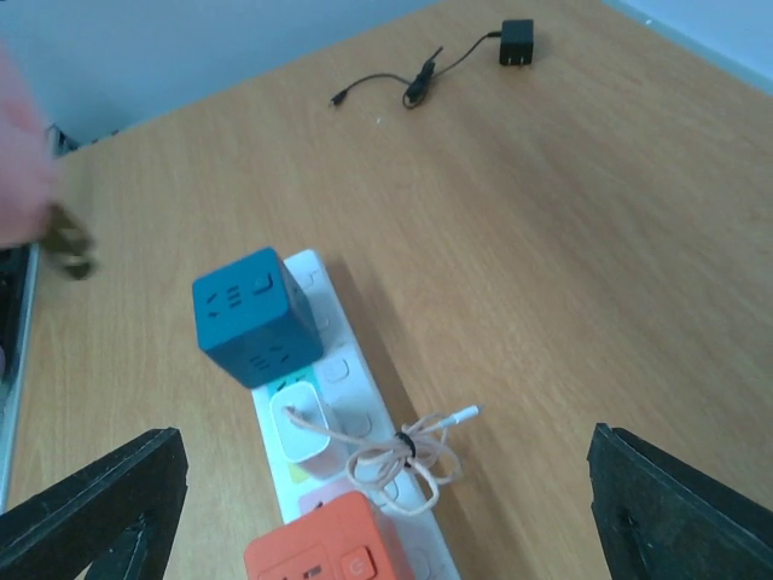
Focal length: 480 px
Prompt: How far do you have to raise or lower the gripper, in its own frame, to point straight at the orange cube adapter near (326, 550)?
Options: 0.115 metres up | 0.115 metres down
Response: 0.115 metres down

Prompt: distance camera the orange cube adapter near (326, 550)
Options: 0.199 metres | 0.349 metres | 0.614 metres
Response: 0.199 metres

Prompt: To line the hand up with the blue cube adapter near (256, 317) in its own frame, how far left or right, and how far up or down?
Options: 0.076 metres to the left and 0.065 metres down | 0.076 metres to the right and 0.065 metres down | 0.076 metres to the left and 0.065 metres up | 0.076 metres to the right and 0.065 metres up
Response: 0.076 metres to the left and 0.065 metres down

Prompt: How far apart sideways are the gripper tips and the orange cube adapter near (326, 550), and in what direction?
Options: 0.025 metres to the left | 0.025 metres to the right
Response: 0.025 metres to the left

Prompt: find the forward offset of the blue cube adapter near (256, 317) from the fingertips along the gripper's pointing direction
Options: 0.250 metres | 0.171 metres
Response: 0.171 metres

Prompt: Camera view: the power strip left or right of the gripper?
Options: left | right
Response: left

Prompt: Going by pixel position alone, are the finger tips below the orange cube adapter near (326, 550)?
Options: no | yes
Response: no

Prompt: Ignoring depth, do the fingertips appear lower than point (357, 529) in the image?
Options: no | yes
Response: no

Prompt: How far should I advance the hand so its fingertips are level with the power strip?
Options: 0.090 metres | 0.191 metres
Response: 0.191 metres

